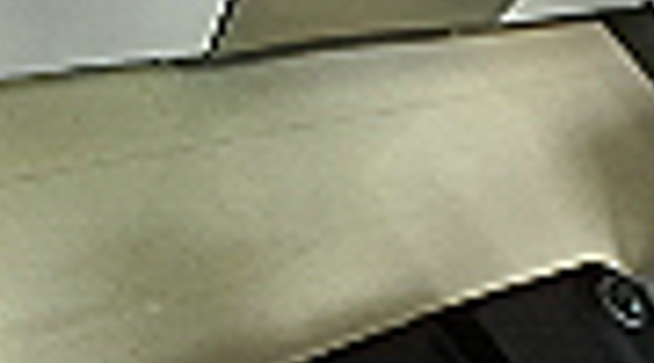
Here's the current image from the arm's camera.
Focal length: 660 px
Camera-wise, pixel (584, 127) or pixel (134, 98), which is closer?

pixel (134, 98)

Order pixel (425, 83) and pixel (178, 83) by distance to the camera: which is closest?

pixel (178, 83)

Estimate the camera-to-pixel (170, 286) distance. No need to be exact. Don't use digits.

eighty-seven centimetres

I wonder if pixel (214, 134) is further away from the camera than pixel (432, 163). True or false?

false

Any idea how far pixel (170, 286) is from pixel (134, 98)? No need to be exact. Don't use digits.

thirty-three centimetres

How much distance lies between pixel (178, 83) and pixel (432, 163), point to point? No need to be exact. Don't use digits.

forty-eight centimetres

